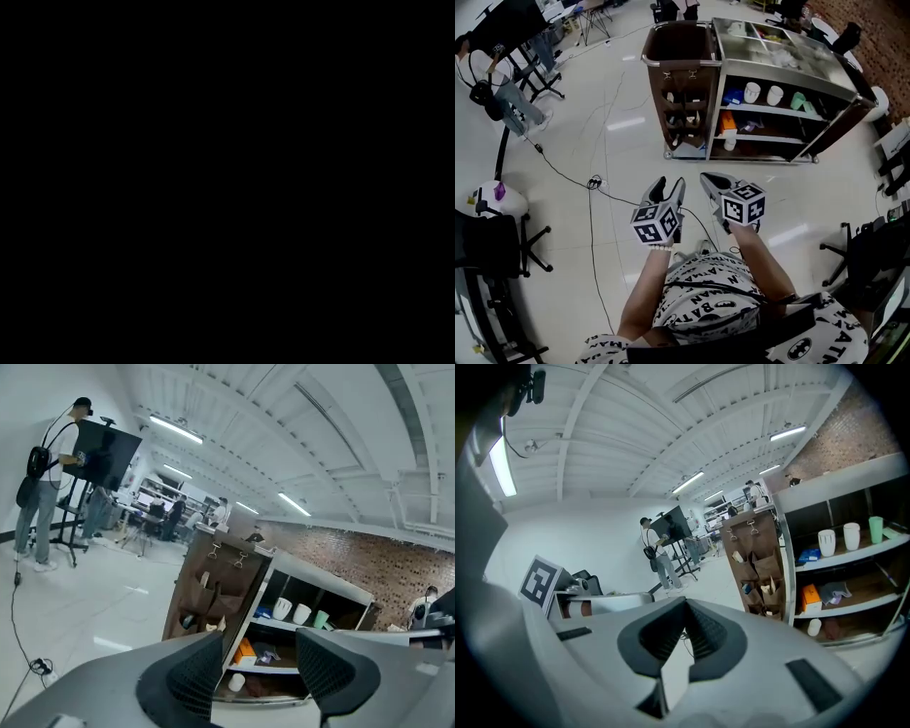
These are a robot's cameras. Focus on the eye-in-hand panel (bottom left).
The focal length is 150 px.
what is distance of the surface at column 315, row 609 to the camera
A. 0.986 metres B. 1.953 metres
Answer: A
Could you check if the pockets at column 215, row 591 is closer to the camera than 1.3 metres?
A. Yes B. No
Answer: A
